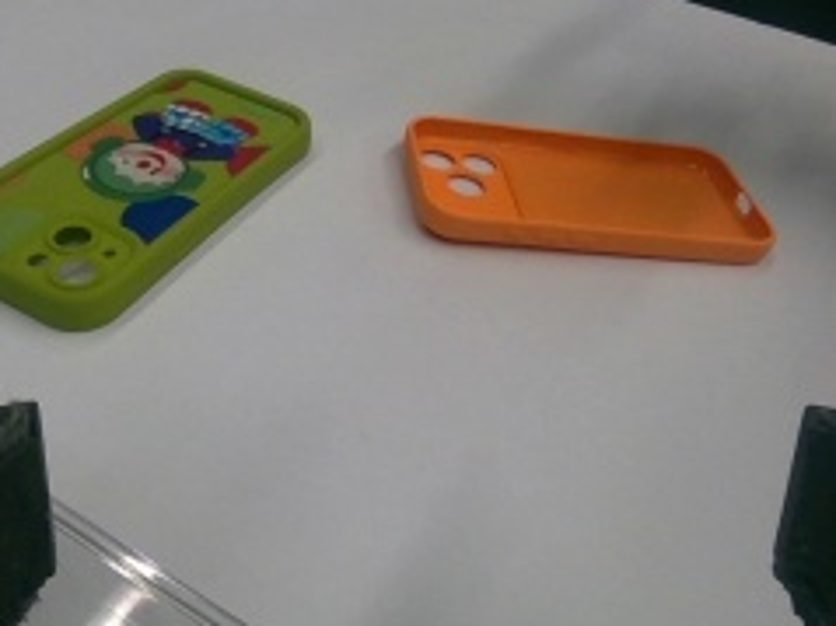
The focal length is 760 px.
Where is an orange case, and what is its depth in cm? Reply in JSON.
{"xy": [522, 187], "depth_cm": 33.0}
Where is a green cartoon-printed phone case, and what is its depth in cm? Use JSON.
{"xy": [71, 229], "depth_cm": 26.0}
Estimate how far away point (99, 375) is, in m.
0.232
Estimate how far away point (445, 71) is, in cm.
39.8
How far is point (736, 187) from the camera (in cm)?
34.1
